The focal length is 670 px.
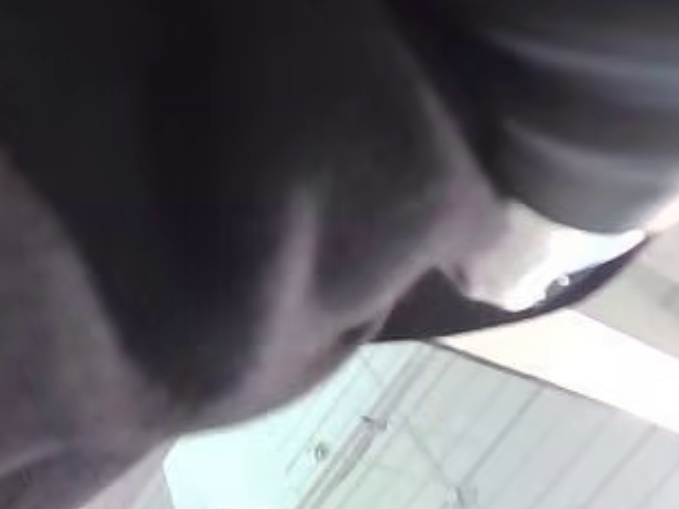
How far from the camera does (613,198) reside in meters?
0.066

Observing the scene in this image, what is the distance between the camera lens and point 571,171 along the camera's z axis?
64mm

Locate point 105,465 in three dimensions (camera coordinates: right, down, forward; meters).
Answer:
(-0.021, 0.018, 0.060)

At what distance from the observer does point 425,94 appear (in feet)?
0.184

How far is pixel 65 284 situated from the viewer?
4.8 centimetres

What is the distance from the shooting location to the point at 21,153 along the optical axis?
0.046m

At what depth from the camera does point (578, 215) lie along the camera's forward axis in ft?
0.230

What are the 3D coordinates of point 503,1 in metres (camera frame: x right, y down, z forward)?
(0.014, -0.021, 0.055)

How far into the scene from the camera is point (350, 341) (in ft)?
0.230

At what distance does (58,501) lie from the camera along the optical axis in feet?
0.204

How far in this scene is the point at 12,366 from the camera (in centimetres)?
4.8
